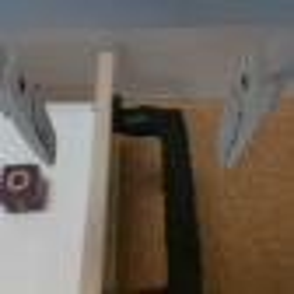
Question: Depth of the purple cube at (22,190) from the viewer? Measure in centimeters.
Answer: 34.4

